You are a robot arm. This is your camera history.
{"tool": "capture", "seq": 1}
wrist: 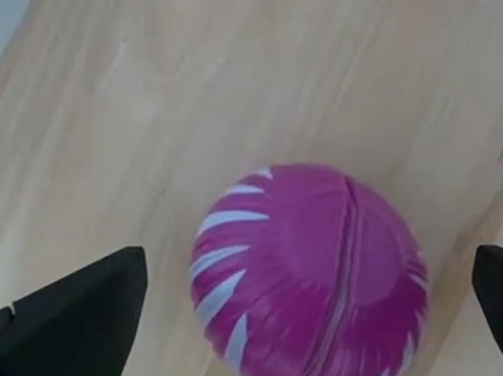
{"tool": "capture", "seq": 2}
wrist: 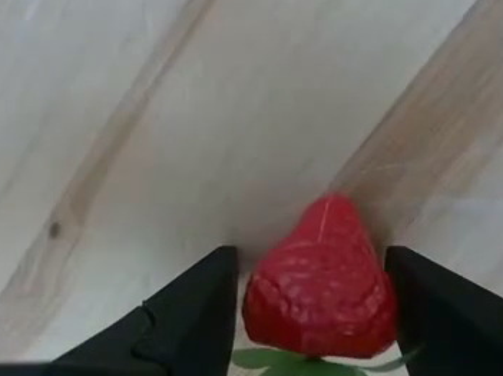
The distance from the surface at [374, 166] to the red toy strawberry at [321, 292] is 1.2 inches.
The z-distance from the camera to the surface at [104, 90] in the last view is 3.8 inches.
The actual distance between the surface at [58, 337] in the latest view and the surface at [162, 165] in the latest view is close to 2.0 inches.
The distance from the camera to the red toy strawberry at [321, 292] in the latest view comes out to 3.4 inches.
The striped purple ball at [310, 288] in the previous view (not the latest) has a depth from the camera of 3.6 inches.
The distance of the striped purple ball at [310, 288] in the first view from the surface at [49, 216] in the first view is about 3.5 inches.
